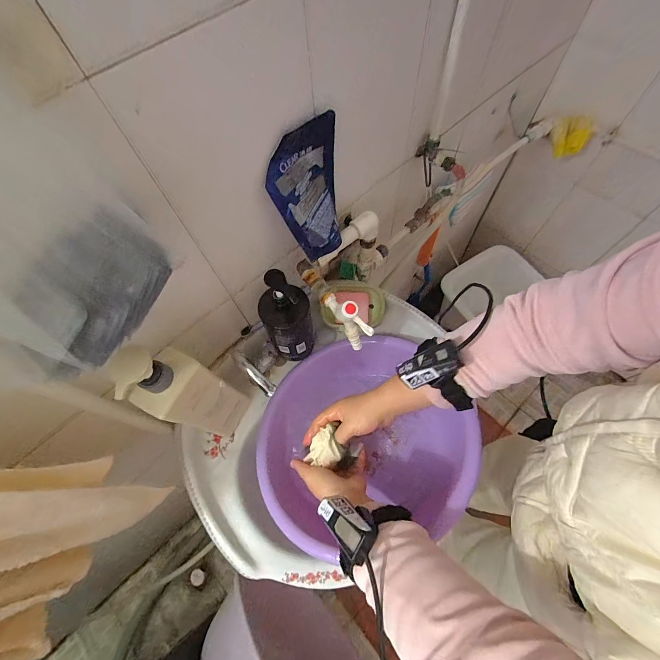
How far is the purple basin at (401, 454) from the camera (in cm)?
53.0
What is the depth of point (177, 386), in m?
0.404
